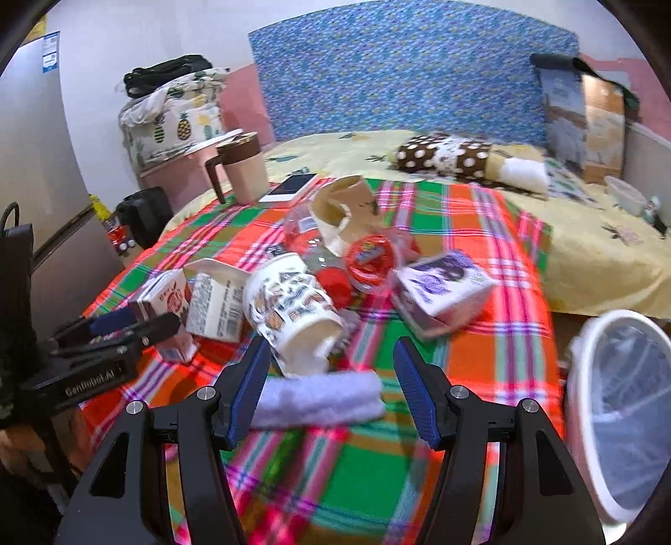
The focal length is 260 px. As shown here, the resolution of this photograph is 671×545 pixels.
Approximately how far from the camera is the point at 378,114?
1167 mm

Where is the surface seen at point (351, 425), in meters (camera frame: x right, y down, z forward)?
(0.015, 0.092, 0.144)

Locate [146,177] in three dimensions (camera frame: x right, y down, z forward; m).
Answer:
(-0.952, -0.533, 1.030)

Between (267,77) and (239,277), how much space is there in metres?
1.571

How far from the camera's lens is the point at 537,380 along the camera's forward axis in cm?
13.1

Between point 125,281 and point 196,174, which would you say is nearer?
point 125,281

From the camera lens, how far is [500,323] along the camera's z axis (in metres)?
0.180

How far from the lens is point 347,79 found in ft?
3.537

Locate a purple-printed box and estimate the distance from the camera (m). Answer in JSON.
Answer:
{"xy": [440, 285], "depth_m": 0.178}

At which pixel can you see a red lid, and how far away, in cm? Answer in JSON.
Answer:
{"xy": [371, 255], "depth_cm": 19.9}

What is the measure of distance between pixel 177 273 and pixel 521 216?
1.847 ft

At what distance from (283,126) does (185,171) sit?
697mm

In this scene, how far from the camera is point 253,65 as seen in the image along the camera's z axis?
44.09 inches

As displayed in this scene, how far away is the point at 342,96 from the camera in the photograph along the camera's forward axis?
1157 millimetres

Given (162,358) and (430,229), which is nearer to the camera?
(162,358)

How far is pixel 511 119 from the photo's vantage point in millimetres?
895

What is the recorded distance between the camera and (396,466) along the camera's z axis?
4.65 inches

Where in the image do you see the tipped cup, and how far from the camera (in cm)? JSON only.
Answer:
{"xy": [293, 310], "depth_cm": 15.2}

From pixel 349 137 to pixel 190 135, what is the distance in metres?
0.770

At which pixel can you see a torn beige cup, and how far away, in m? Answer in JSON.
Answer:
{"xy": [344, 209], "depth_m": 0.201}

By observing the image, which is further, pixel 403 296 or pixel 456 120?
pixel 456 120
